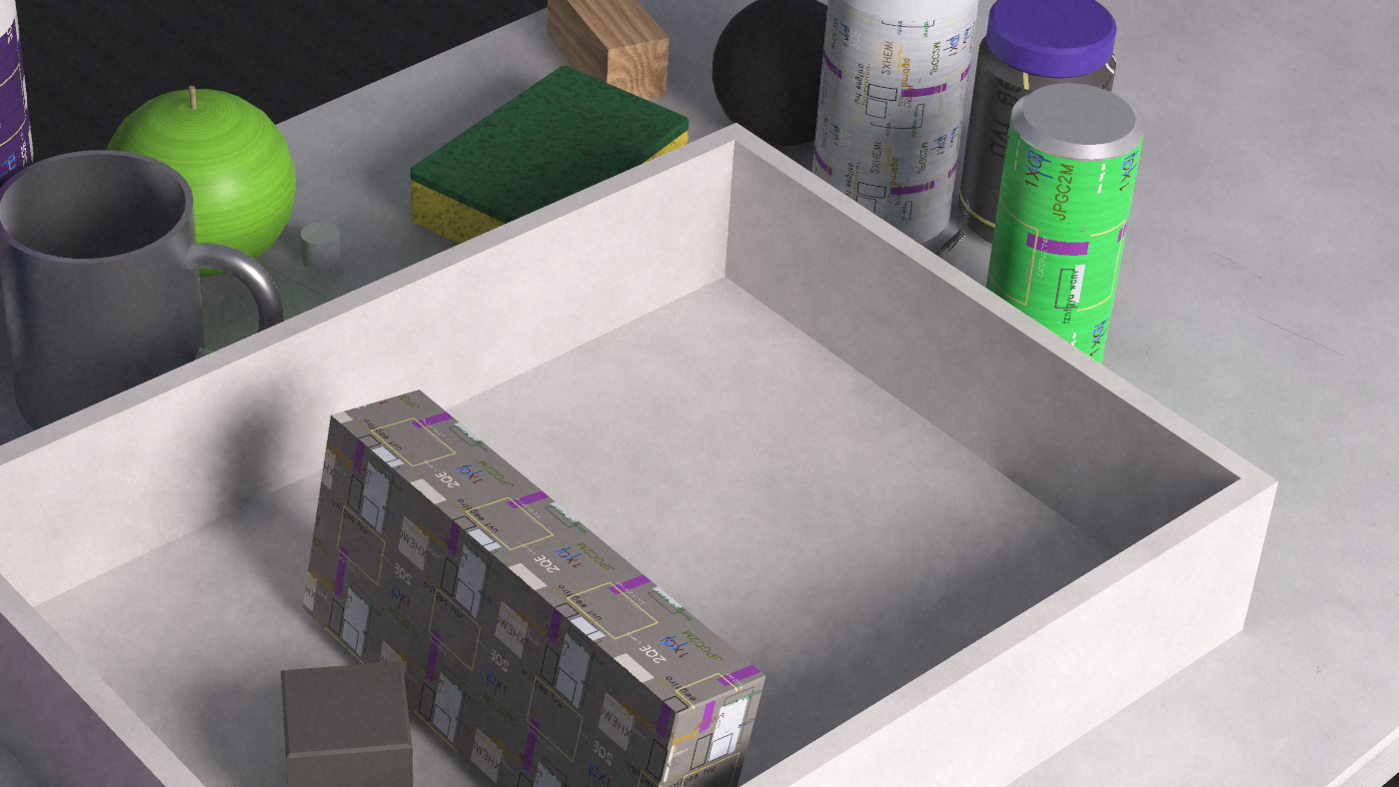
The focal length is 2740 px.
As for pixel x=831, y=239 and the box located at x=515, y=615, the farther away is pixel x=831, y=239.
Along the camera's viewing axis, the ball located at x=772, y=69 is 125 centimetres out.
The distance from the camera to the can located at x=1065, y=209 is 109 centimetres.
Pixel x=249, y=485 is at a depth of 107 centimetres.
